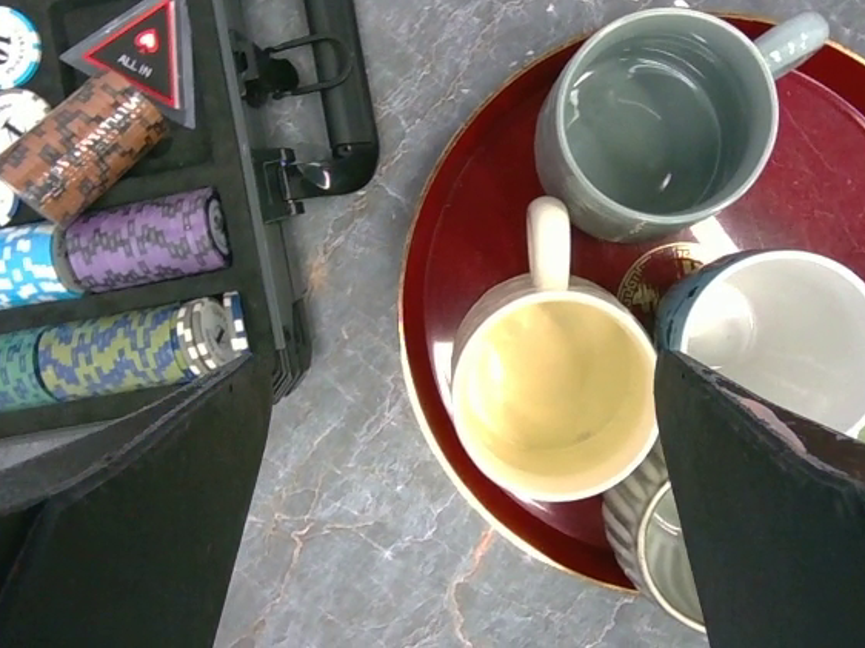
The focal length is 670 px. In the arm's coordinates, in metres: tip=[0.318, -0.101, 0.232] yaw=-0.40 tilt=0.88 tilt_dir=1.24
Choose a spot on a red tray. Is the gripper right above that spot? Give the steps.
Red tray: pixel (862, 196)
Where the gripper would land: (487, 324)
Error right in the image ~ 0.197 m
Error up in the image ~ 0.063 m
Image right, in the arm's axes = (cos(yaw), sin(yaw)) = (cos(-0.40), sin(-0.40)) = (0.921, -0.389)
Image up, in the arm's axes = (-sin(yaw), cos(yaw)) = (0.389, 0.921)
Move = error right * image right + error up * image up = 0.197 * (0.921, -0.389) + 0.063 * (0.389, 0.921) = (0.206, -0.019) m
Goal = tip + move = (0.318, -0.101) + (0.206, -0.019) = (0.524, -0.120) m
Length of the move = sqrt(0.206**2 + (-0.019)**2) = 0.207 m
Lined up (within 0.02 m)? 0.207 >= 0.02, so no
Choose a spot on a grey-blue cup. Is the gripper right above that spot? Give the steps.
Grey-blue cup: pixel (659, 117)
Where the gripper would land: (487, 324)
Error right in the image ~ 0.088 m
Error up in the image ~ 0.105 m
Image right, in the arm's axes = (cos(yaw), sin(yaw)) = (cos(-0.40), sin(-0.40)) = (0.921, -0.389)
Image up, in the arm's axes = (-sin(yaw), cos(yaw)) = (0.389, 0.921)
Move = error right * image right + error up * image up = 0.088 * (0.921, -0.389) + 0.105 * (0.389, 0.921) = (0.122, 0.062) m
Goal = tip + move = (0.318, -0.101) + (0.122, 0.062) = (0.440, -0.039) m
Length of the move = sqrt(0.122**2 + 0.062**2) = 0.137 m
Lined up (within 0.02 m)? 0.137 >= 0.02, so no
